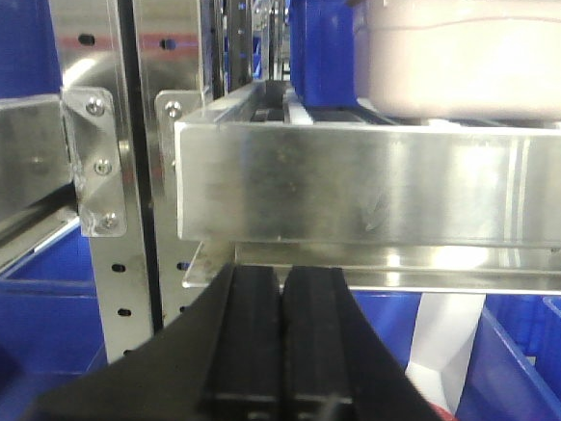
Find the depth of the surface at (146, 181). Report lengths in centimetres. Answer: About 39.1 cm from the camera.
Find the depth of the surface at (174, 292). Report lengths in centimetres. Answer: About 43.2 cm from the camera.
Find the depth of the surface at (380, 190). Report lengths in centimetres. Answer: About 26.7 cm from the camera.
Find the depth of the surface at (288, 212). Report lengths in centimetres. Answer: About 26.7 cm from the camera.
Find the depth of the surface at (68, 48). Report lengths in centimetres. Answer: About 34.3 cm from the camera.
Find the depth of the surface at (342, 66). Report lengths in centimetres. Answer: About 63.2 cm from the camera.
